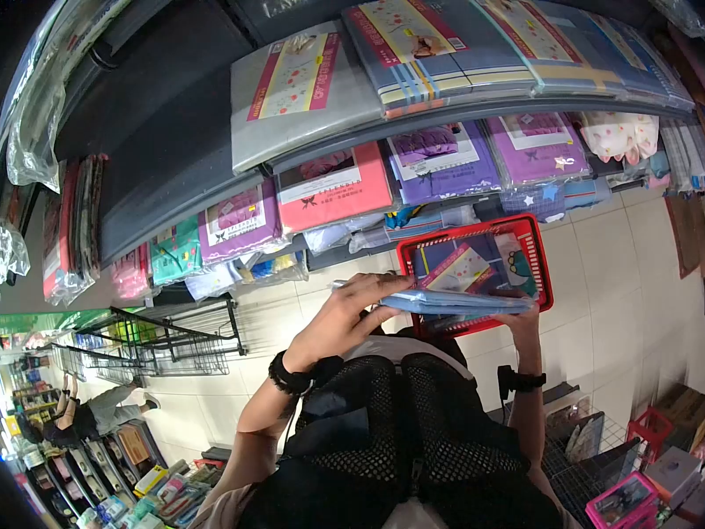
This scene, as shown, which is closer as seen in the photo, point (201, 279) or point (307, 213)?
point (307, 213)

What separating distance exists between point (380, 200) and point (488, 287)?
1.426 ft

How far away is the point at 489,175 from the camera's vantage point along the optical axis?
594 millimetres

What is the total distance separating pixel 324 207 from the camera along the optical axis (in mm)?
635

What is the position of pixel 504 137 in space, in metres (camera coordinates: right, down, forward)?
(0.375, -0.321, 0.545)

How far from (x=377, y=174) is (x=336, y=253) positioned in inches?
32.82

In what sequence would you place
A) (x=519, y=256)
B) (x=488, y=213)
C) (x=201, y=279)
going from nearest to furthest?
1. (x=519, y=256)
2. (x=201, y=279)
3. (x=488, y=213)

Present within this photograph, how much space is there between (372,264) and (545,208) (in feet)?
3.076

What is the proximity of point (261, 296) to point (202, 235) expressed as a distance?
3.193 feet

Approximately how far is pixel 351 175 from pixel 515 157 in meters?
0.413

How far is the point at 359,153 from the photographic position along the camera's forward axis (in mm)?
629

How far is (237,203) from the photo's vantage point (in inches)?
27.92

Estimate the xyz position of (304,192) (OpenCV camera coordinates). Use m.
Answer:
(-0.118, -0.175, 0.642)

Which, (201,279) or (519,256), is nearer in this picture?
(519,256)

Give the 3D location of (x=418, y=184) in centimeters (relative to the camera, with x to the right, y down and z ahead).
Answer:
(15.4, -19.1, 61.1)

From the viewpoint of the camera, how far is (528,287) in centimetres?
73.3

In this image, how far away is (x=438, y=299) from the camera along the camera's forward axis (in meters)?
0.303

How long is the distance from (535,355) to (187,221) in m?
0.995

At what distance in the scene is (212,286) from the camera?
3.803ft

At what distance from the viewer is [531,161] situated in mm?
540

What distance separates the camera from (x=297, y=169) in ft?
2.152

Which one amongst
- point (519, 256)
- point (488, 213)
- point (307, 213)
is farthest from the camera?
point (488, 213)
